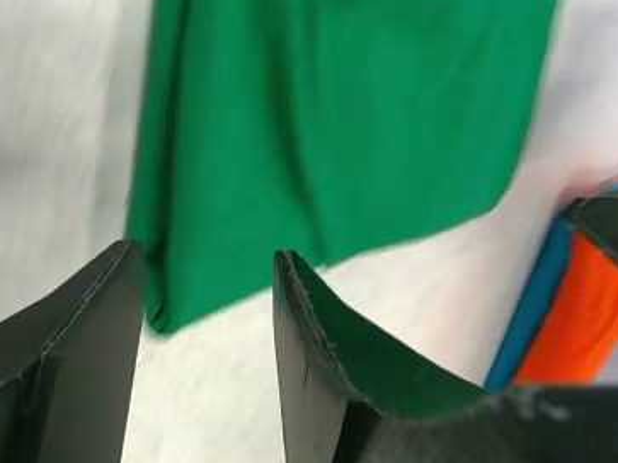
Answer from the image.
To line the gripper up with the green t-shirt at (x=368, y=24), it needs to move 5 centimeters to the right.
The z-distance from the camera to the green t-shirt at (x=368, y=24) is 21 centimeters.
